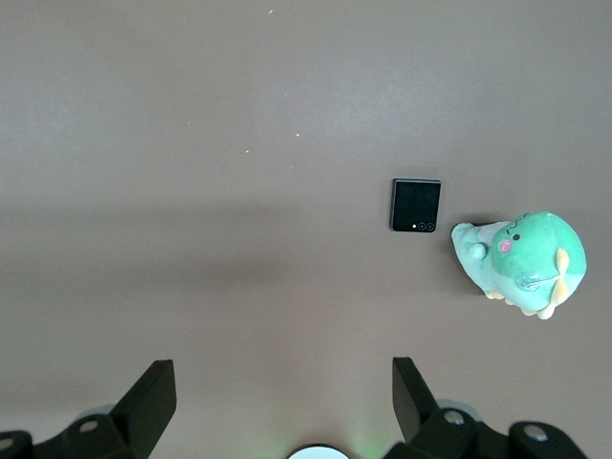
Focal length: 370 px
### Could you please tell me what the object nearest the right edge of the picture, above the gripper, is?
A green plush toy

### How much jaw opening does the phone at (416,205) require (cm)? Just the number.
7.6

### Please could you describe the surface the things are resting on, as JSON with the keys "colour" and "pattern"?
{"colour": "grey", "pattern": "plain"}

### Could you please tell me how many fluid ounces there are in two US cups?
16 US fluid ounces

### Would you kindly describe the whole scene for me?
A plain grey surface is seen from above, with a small black phone-like device and a soft green dinosaur-like plush toy on the right side. Two black gripper fingers reach in from the bottom corners, and part of a round white shape shows at the bottom edge between them. The rest of the surface is mostly empty apart from a few tiny specks.

